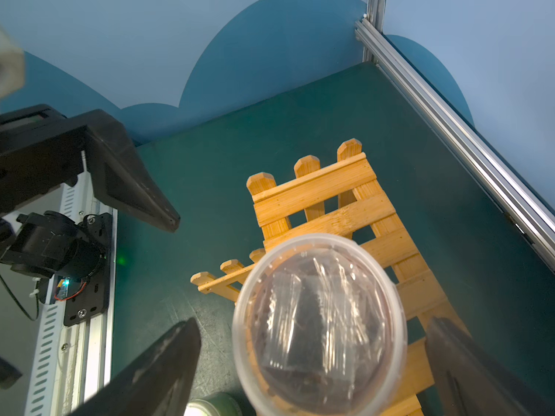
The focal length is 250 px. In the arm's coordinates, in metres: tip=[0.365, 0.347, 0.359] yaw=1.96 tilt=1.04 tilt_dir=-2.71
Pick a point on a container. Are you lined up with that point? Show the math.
Container: at (320, 334)
Going straight down, the gripper lands at: (312, 336)
Offset right in the image ≈ 0.003 m
Offset up in the image ≈ 0.001 m
Image right, in the arm's axes = (cos(yaw), sin(yaw)) = (cos(1.96), sin(1.96)) = (-0.379, 0.925)
Image up, in the arm's axes = (-sin(yaw), cos(yaw)) = (-0.925, -0.379)
Move = offset right · image right + offset up · image up = 0.003 · (-0.379, 0.925) + 0.001 · (-0.925, -0.379) = (-0.002, 0.002) m
New position = tip + move = (0.365, 0.347) + (-0.002, 0.002) = (0.363, 0.349) m
Distance to move = √((-0.002)² + 0.002²) = 0.003 m
Lined up (within 0.02 m)? 0.003 < 0.02, so yes
